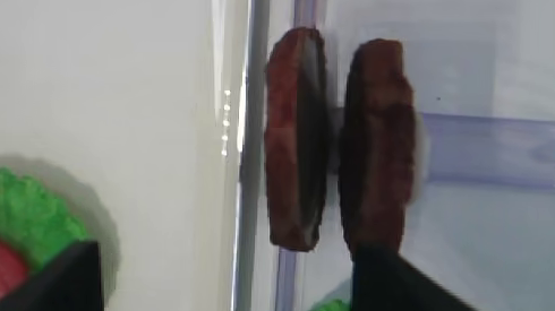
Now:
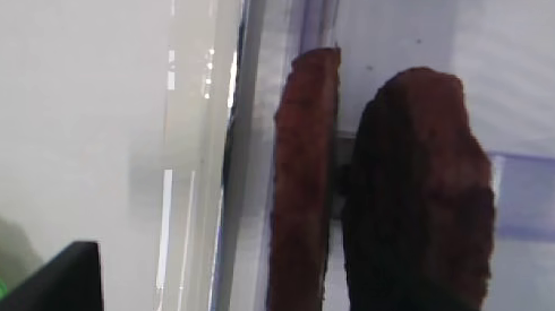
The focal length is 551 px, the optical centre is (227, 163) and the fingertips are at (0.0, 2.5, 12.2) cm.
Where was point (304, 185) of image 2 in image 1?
[283, 108]
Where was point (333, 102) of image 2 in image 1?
[315, 68]
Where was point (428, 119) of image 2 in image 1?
[373, 66]
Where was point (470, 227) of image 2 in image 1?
[396, 130]
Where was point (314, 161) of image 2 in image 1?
[290, 91]
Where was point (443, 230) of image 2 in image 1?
[377, 132]
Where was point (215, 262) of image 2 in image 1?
[238, 200]
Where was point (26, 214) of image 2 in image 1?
[96, 176]
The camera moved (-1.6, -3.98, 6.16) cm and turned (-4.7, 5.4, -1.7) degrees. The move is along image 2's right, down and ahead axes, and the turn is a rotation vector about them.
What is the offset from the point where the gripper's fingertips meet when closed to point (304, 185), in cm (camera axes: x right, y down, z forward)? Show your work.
Match in image 1: (283, 108)
Lens distortion: small
Without the rotation = (283, 108) rotated by (4.7, -5.4, 1.7) degrees = (233, 63)
Disparity in y = 63 − 185 = -122 px
Pixels from centre = 63 − 163 = -100 px
Depth = (focal length × move down − pixels from centre × move ahead) ÷ disparity = (551 × (-3.98) − (-100) × 6.16) ÷ (-122) = (-2192.98 − (-616)) ÷ (-122) = -1576.98 ÷ (-122) = 12.9 cm
Right of the camera = (x − centre x) × depth ÷ focal length = (304 − 227) × 12.9 ÷ 551 = 1.8 cm
Down from the camera = (y − centre y) × depth ÷ focal length = (185 − 163) × 12.9 ÷ 551 = 0.5 cm
Offset = (right, down, depth) − fingertips = (1.8, 0.5, 12.9) − (0.0, 2.5, 12.2) = (1.8, -2.0, 0.7) cm
Would the fingertips close on that exact spot? maybe
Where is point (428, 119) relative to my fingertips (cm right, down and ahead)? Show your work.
Match in image 1: (373, 66)
Lens distortion: small
Without the rotation = (373, 66) rotated by (4.7, -5.4, 1.7) degrees = (324, 25)
Disparity in x = 324 − 428 = -104 px
Pixels from centre = 324 − 227 = 97 px
Depth = (focal length × move right − pixels from centre × move ahead) ÷ disparity = (551 × (-1.6) − 97 × 6.16) ÷ (-104) = (-881.6 − 597.52) ÷ (-104) = -1479.12 ÷ (-104) = 14.2 cm
Right of the camera = (x − centre x) × depth ÷ focal length = (428 − 227) × 14.2 ÷ 551 = 5.2 cm
Down from the camera = (y − centre y) × depth ÷ focal length = (119 − 163) × 14.2 ÷ 551 = -1.1 cm
Offset = (right, down, depth) − fingertips = (5.2, -1.1, 14.2) − (0.0, 2.5, 12.2) = (5.2, -3.6, 2.0) cm
Would the fingertips close on that exact spot? no
